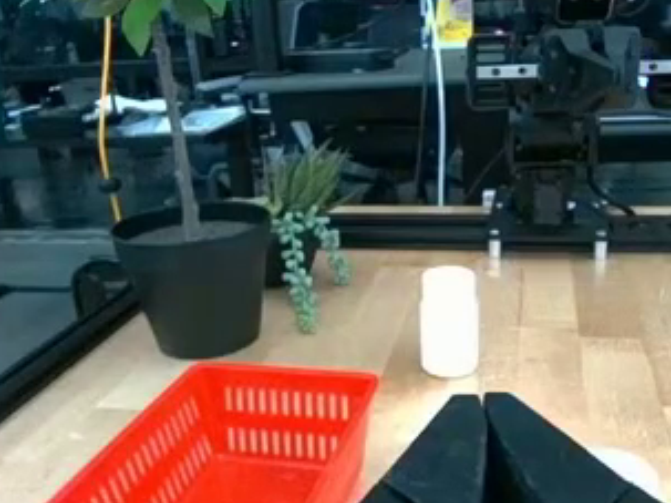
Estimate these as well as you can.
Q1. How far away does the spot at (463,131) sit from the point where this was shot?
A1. 1081 millimeters

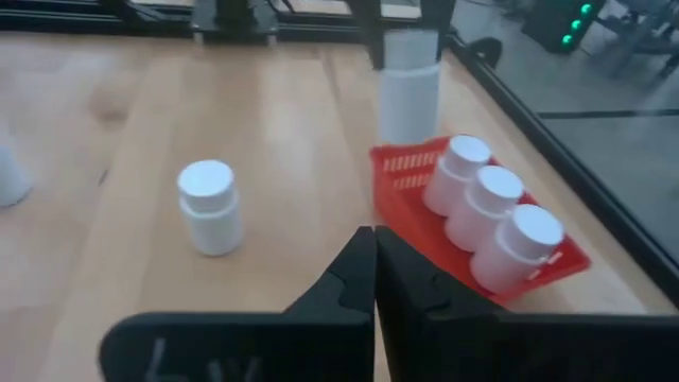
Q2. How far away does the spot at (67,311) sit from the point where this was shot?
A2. 228 millimeters

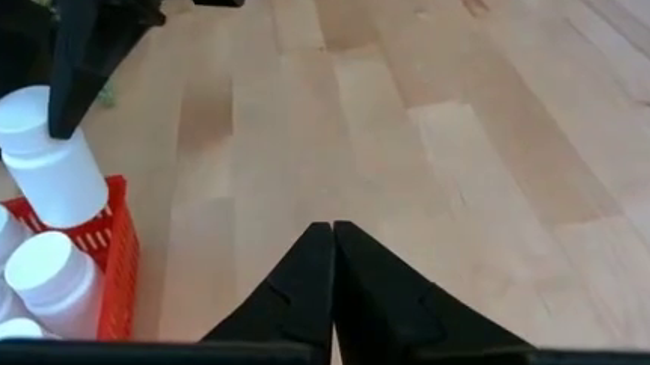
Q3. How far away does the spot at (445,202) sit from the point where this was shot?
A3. 325 millimeters

